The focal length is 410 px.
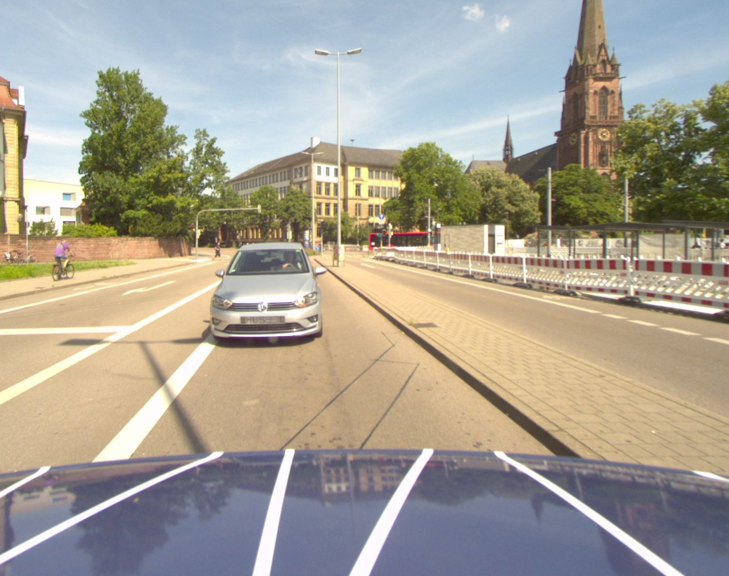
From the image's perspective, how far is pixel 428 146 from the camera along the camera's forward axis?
78.3 metres

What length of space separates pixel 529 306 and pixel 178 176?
3892 centimetres

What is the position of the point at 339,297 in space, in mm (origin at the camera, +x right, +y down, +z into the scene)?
(-850, 264, 12241)

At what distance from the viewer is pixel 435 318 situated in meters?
8.57

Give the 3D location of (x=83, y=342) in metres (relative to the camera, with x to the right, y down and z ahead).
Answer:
(-5.06, 1.01, 6.67)

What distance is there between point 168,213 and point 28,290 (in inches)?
1210

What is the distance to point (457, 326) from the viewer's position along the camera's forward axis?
7.76 m

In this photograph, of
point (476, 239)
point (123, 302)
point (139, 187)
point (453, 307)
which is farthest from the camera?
point (139, 187)

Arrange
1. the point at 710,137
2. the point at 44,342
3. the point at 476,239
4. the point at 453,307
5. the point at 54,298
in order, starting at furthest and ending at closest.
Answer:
1. the point at 710,137
2. the point at 476,239
3. the point at 54,298
4. the point at 453,307
5. the point at 44,342

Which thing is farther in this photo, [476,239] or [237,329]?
[476,239]

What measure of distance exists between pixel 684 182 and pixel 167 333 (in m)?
77.5

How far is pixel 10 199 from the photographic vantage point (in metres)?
35.2

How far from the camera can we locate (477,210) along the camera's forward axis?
82795 millimetres

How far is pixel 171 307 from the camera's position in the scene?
410 inches

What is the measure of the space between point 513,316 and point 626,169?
60.4 m

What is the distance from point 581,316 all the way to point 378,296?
15.0ft

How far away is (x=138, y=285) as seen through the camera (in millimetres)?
16353

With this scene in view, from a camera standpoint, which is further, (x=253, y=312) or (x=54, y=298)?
(x=54, y=298)

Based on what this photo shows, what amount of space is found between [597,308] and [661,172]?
191 feet

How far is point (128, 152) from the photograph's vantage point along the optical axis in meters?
43.3

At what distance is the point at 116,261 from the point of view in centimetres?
2993

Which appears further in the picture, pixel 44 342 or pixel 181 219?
pixel 181 219

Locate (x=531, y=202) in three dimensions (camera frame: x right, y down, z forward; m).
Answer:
(29.45, -15.96, 80.51)
